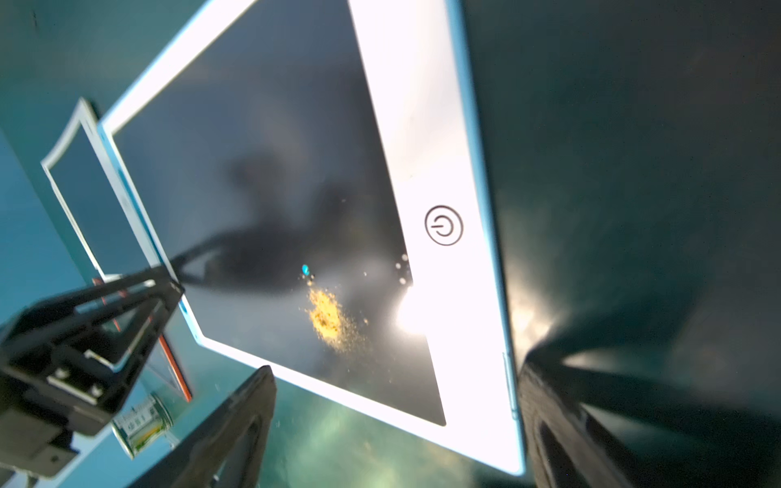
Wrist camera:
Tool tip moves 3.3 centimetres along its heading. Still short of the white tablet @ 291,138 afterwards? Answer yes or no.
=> Yes.
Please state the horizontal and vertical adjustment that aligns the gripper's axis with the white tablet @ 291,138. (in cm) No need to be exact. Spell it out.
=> Left: four centimetres, up: seven centimetres.
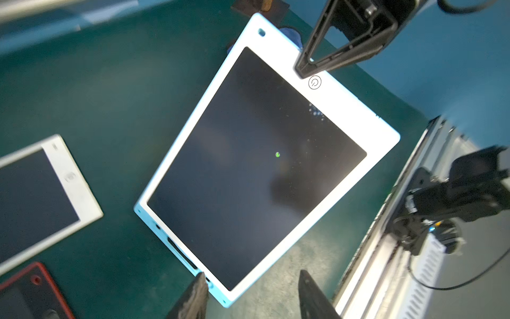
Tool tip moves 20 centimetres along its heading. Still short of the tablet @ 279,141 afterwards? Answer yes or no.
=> No.
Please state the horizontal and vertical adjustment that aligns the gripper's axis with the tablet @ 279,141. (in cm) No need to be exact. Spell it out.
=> Right: three centimetres, up: three centimetres.
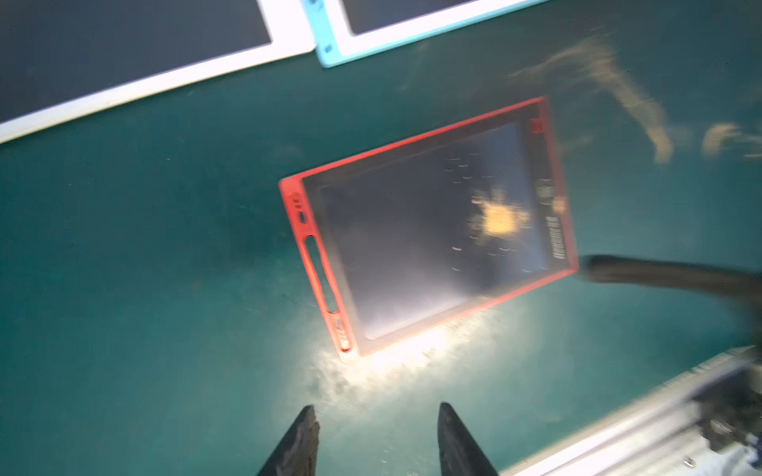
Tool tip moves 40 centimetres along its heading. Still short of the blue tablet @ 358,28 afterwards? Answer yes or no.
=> No.
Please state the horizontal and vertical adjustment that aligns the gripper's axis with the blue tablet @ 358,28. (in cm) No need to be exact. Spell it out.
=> Left: one centimetre, up: fourteen centimetres.
